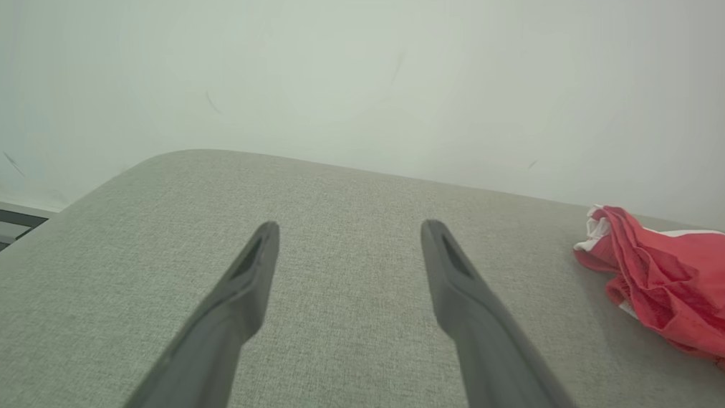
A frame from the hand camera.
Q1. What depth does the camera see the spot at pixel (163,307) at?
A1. 22.7 cm.

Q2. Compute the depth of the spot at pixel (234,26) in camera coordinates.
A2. 55.9 cm.

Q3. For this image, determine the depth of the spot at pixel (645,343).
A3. 25.4 cm.

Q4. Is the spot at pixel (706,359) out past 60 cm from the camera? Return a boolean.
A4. False

